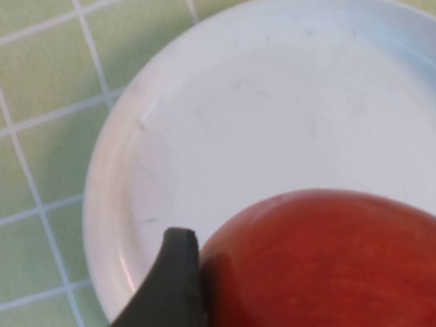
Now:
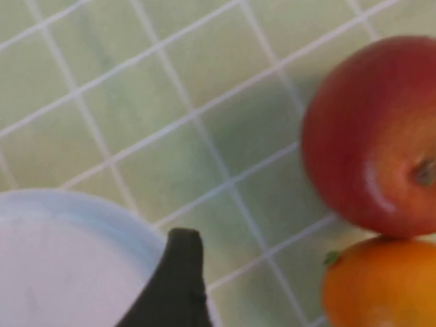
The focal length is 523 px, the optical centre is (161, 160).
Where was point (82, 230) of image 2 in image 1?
[386, 58]
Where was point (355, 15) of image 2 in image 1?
out of view
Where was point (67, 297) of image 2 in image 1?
[351, 133]
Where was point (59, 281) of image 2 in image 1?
[346, 113]
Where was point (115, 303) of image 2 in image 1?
[408, 150]
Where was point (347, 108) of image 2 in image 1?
out of view
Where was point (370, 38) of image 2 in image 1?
out of view
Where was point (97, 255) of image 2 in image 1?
[399, 91]
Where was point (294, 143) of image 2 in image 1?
out of view
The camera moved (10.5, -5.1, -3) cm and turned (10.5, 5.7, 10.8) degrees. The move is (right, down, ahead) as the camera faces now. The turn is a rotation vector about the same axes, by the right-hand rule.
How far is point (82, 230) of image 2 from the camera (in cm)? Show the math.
Match in image 1: (386, 58)
Lens distortion: small
With the camera's turn undone = (386, 58) rotated by (-10.5, -5.7, -10.8) degrees = (310, 123)
Disparity in x = 310 - 82 = 228 px
Pixels from centre = 310 - 161 = 149 px
Depth = (focal length * move right - pixels from centre * move ahead) / disparity = (523 * 10.5 - 149 * (-3)) / 228 = (5491.5 - (-447)) / 228 = 5938.5 / 228 = 26.0 cm
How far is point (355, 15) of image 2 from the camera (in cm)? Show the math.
Match in image 1: out of view, so can't triangulate
Estimated depth ~ 27.2 cm
